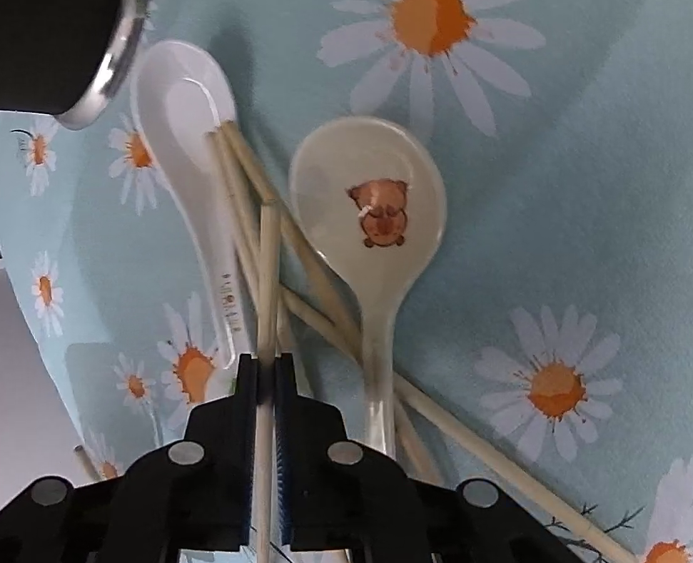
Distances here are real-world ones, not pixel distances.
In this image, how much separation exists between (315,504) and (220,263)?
0.092m

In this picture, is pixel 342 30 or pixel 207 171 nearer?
pixel 342 30

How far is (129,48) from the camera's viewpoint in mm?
167

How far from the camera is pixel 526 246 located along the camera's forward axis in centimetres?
10.3

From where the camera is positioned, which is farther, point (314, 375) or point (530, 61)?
point (314, 375)

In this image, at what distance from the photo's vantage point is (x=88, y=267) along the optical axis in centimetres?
20.8

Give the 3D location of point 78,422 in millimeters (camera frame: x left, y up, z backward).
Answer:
(176, -99, -245)

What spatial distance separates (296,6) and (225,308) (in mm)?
106

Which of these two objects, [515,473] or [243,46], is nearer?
[515,473]

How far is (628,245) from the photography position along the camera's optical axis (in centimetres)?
9.0

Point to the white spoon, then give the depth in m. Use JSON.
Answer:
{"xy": [188, 123], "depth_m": 0.136}

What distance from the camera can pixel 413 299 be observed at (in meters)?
0.120

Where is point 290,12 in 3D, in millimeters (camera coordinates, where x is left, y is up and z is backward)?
(15, 89, -125)

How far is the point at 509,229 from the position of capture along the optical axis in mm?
105

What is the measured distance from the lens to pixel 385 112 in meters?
0.116

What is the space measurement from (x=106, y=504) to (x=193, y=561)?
179mm

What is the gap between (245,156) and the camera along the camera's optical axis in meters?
0.131

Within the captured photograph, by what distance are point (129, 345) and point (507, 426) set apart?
173mm
